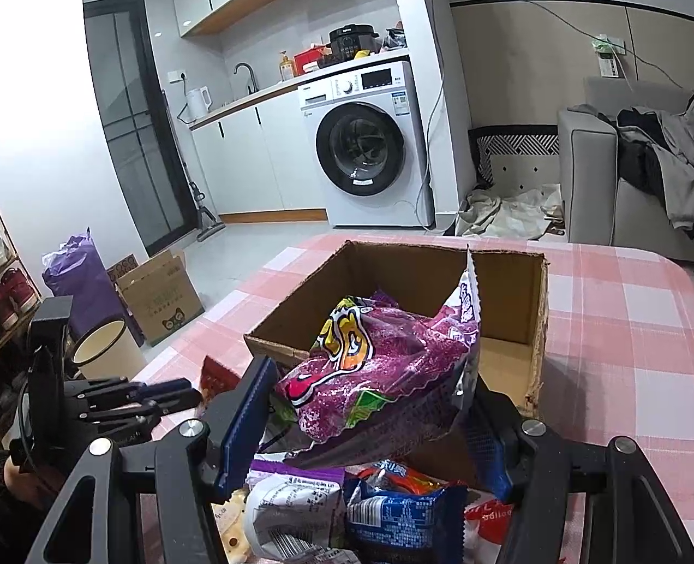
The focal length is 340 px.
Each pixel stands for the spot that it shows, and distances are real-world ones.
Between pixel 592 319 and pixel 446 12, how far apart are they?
213.3 cm

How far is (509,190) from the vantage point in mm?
2071

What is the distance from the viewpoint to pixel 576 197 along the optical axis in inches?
45.55

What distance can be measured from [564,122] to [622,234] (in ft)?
1.959

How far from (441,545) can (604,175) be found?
1463mm

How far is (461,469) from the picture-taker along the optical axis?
20.9 centimetres

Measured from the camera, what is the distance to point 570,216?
3.996ft

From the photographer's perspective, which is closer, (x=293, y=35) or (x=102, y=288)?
(x=102, y=288)

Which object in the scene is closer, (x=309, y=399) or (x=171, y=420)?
(x=309, y=399)

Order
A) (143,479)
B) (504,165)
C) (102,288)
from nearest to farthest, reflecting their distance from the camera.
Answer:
(143,479)
(102,288)
(504,165)

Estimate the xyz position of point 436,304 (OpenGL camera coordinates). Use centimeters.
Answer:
(9.9, -2.6, -36.4)

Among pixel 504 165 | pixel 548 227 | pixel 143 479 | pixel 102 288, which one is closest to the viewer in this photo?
pixel 143 479

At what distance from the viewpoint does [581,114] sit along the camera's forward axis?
4.250 ft

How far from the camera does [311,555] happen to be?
0.155 metres

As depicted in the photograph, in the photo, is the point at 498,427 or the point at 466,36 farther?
the point at 466,36

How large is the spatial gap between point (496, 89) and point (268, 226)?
201.7 centimetres

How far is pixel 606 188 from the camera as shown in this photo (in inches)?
41.37

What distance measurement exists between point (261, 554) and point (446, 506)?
12.0 centimetres

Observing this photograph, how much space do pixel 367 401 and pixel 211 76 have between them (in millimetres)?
3441

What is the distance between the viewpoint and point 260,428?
0.094 meters

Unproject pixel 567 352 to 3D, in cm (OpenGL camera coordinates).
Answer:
(24.2, -7.9, -30.7)

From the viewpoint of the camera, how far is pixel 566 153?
4.135ft

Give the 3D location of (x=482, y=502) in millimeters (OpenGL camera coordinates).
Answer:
(105, -174, -207)
